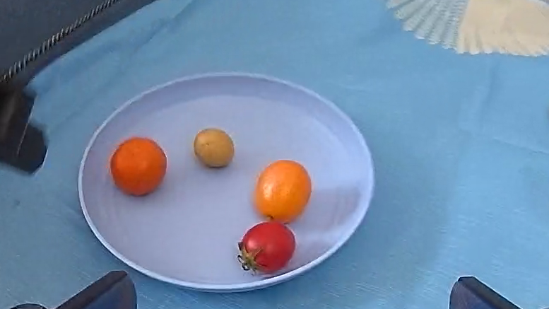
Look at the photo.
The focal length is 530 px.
With the gripper camera fixed, should the pale blue plate at (179, 235) be shifted right or left to centre it horizontally?
Answer:
right
Does the pale blue plate at (179, 235) need to move down or up in the image so that it reaches the orange at (136, 165)?
Answer:
up
is the orange at (136, 165) too wide for a gripper opening of 8 centimetres?
Answer:
no
